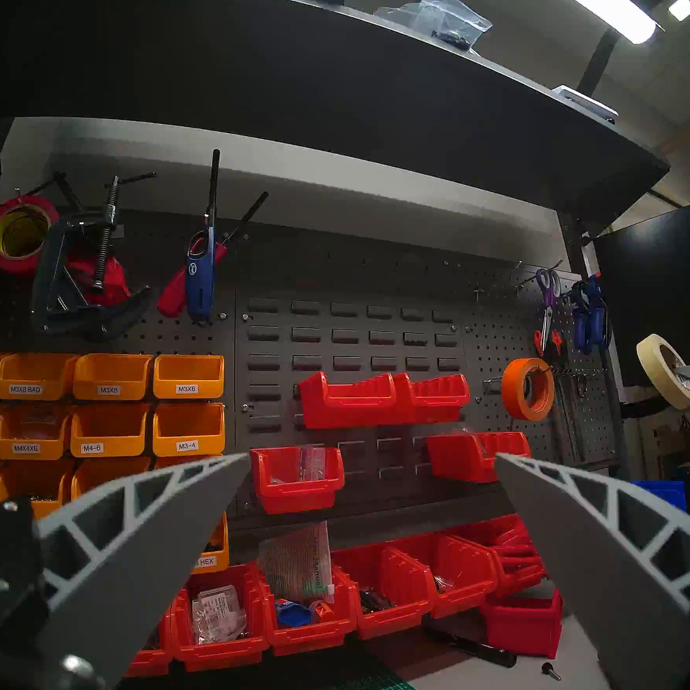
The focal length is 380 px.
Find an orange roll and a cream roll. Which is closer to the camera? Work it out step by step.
Orange roll: pixel (523, 390), depth ≈ 67.4 cm
Cream roll: pixel (652, 372), depth ≈ 47.9 cm
Comparison: 47.9 < 67.4
Closer: cream roll
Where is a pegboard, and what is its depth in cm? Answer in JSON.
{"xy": [483, 358], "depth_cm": 80.9}
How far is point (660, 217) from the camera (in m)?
0.735
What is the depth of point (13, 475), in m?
0.414
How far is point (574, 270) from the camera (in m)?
1.045
